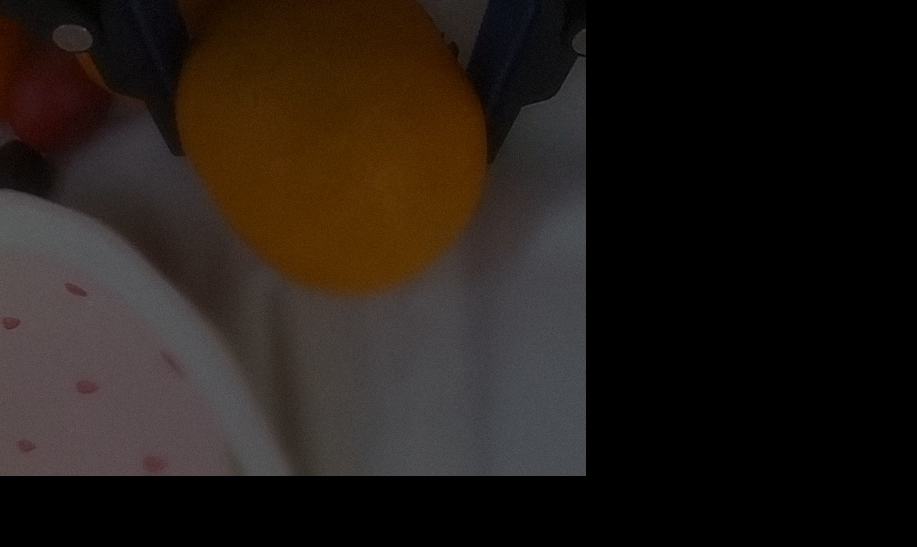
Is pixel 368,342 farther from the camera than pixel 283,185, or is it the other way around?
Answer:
pixel 368,342
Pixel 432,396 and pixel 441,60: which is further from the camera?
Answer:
pixel 432,396
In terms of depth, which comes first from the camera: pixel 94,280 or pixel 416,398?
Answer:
pixel 416,398
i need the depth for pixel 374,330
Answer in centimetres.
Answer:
12.4
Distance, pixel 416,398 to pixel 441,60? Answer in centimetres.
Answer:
7.3
